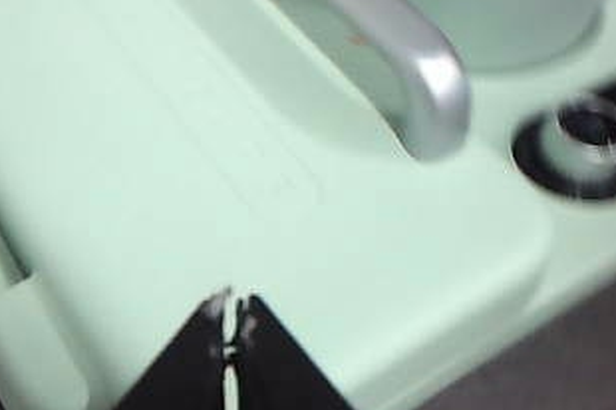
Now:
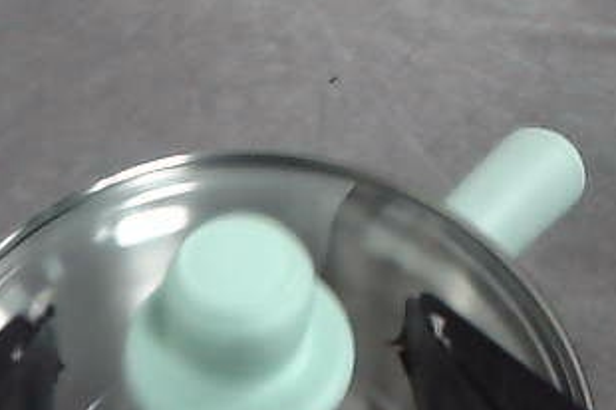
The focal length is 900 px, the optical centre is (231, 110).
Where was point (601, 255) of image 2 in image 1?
out of view
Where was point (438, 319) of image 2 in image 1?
on the gripper
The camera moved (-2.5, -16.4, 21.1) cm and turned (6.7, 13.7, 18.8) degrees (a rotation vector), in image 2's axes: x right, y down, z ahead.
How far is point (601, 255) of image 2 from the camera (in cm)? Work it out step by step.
In image 1: out of view, so can't triangulate
Depth: about 42.8 cm
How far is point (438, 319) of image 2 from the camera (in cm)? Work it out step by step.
In image 1: it moves with the camera, so can't triangulate
Depth: about 11.0 cm
